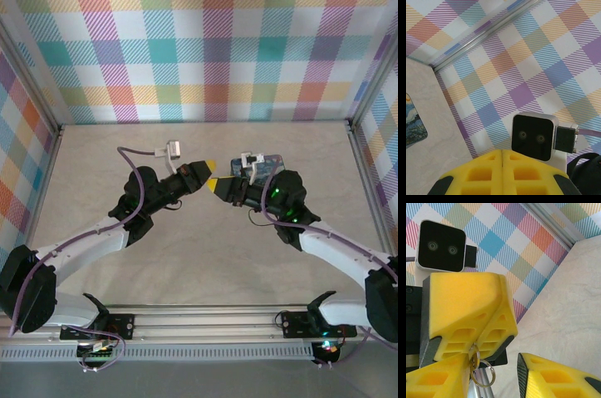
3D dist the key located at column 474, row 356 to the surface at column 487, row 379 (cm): 60.7
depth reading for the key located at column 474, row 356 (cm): 9.5
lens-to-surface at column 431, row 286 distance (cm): 7.7
